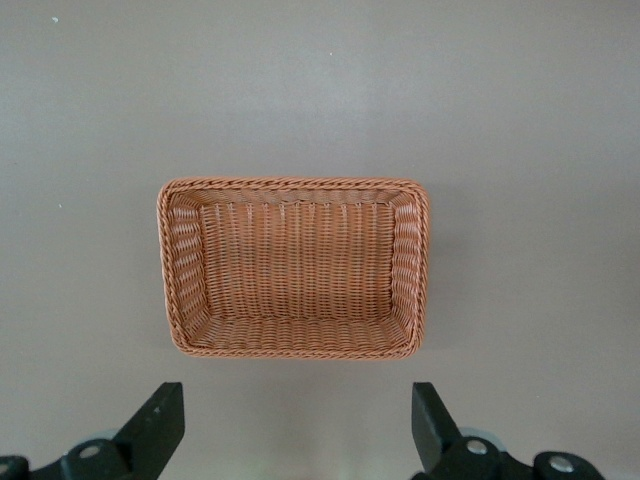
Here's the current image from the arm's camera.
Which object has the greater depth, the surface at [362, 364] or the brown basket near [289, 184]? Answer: surface at [362, 364]
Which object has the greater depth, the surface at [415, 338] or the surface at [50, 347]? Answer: surface at [50, 347]
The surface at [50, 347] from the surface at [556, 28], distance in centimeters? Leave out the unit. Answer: 84.7
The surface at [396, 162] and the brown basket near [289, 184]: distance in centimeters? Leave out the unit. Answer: 15.5
